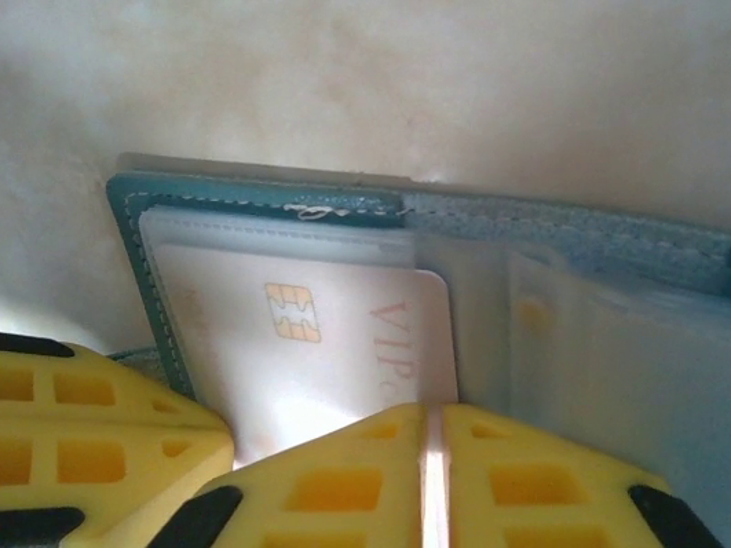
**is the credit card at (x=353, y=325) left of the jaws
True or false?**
True

